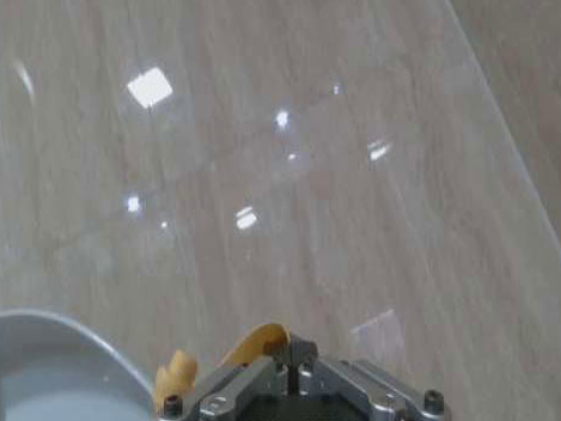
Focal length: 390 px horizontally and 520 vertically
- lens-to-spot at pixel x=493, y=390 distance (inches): 24.0
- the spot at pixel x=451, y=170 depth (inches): 26.7
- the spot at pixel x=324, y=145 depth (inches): 28.1
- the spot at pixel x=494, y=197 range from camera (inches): 26.0
